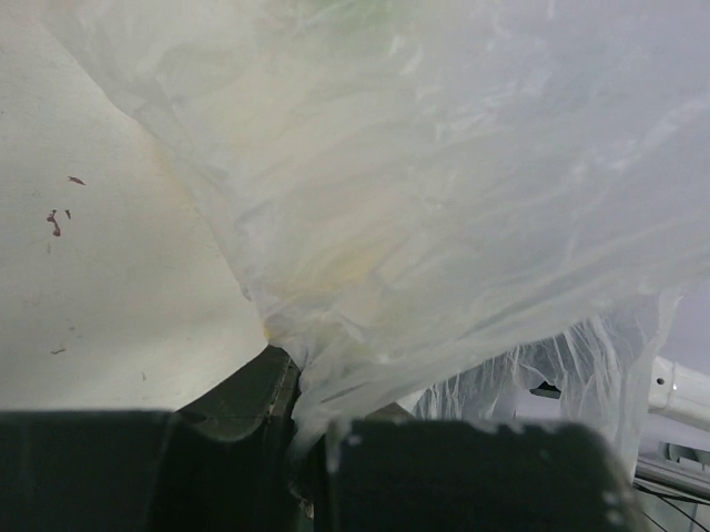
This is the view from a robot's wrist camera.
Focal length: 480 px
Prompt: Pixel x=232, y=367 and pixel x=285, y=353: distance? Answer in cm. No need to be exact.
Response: approx. 14cm

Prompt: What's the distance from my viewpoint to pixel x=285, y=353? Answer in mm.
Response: approx. 107mm

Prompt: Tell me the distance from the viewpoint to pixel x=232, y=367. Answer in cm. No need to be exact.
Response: approx. 24cm

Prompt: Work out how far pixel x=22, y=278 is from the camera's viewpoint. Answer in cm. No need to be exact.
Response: approx. 15cm

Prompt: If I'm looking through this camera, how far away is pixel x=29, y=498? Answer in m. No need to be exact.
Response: approx. 0.03m

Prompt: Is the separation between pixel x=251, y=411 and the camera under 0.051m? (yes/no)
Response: no

